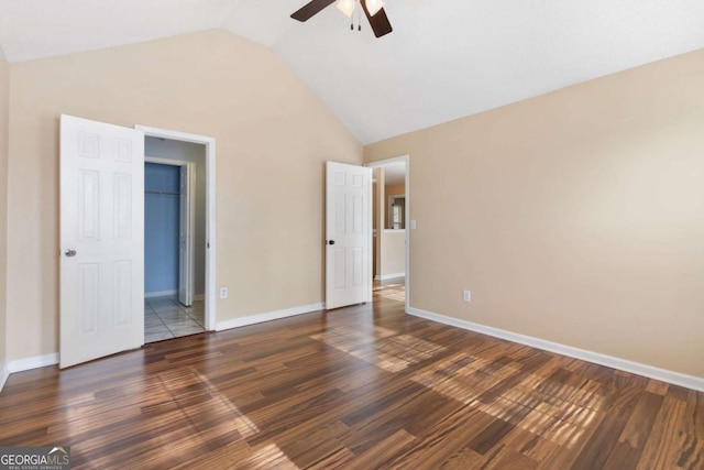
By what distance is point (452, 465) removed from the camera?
162 centimetres

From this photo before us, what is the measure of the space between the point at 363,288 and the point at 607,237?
3.04 meters

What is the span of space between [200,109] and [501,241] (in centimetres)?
351

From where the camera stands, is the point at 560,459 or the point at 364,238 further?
the point at 364,238

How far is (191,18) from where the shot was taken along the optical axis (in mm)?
3117

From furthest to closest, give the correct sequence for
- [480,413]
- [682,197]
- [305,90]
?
[305,90] > [682,197] > [480,413]

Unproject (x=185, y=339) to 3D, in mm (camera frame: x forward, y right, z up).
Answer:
(3389, -1731, -1086)

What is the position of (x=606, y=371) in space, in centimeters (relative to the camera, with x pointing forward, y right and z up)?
(268, 209, -112)

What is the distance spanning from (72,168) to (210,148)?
1.24m

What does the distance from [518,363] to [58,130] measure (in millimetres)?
4405

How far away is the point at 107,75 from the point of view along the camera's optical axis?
9.72ft

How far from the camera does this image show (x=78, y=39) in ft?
8.71

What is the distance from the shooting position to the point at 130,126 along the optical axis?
3088 mm

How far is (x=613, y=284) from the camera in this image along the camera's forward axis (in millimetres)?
2752

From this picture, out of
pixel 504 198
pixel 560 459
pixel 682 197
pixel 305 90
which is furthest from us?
pixel 305 90

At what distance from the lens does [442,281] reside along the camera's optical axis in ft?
13.2

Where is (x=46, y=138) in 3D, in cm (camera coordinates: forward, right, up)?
(272, -254, 81)

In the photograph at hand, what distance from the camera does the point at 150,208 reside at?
17.4 ft

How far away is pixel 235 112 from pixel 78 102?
1.41m

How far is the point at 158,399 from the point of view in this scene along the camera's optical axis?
221 cm

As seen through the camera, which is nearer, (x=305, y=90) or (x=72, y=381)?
(x=72, y=381)

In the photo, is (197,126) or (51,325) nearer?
(51,325)

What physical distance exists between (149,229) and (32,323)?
280 cm
